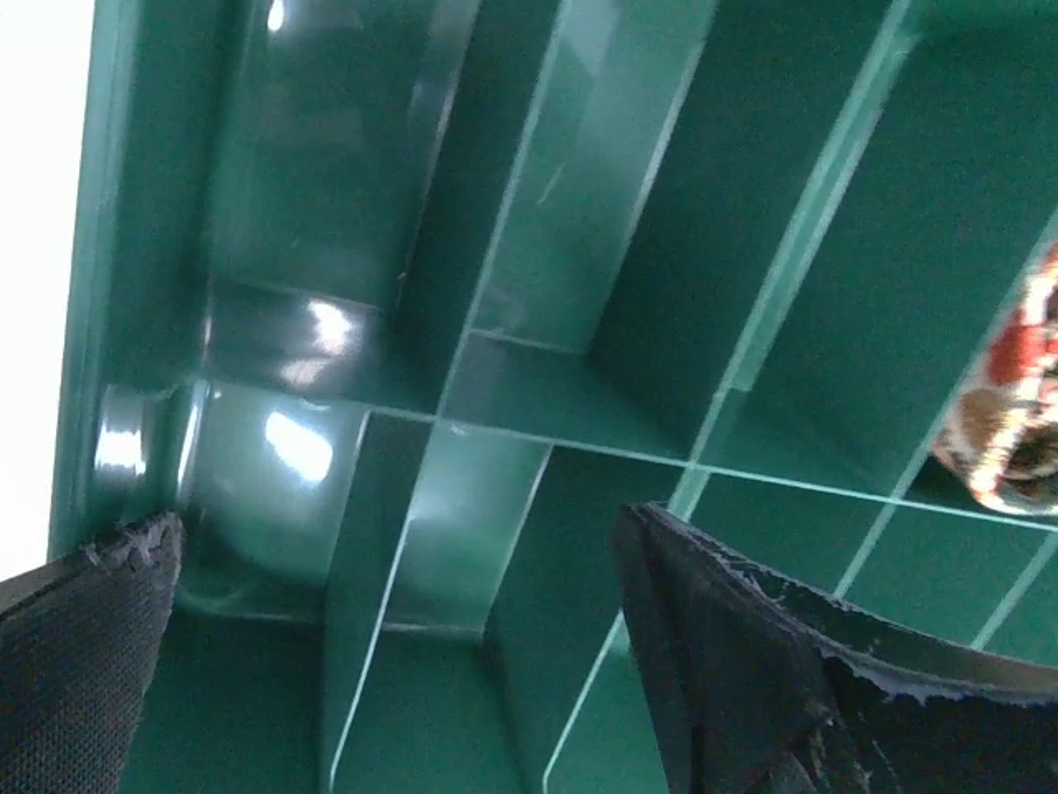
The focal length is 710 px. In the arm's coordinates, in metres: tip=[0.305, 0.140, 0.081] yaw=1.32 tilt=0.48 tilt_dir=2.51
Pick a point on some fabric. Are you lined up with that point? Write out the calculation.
Fabric: pixel (1037, 439)
Where the gripper would land: (381, 421)
Gap right in the picture ≈ 0.172 m
Gap up in the picture ≈ 0.000 m
Picture right, in the arm's axes = (cos(yaw), sin(yaw)) = (cos(1.32), sin(1.32)) = (0.248, 0.969)
Picture up, in the arm's axes = (-sin(yaw), cos(yaw)) = (-0.969, 0.248)
Move = gap right × picture right + gap up × picture up = 0.172 × (0.248, 0.969) + 0.000 × (-0.969, 0.248) = (0.043, 0.167) m
Goal = tip + move = (0.305, 0.140) + (0.043, 0.167) = (0.348, 0.307) m
Length of the move = √(0.043² + 0.167²) = 0.172 m
Lined up (within 0.02 m)? 0.172 ≥ 0.02, so no
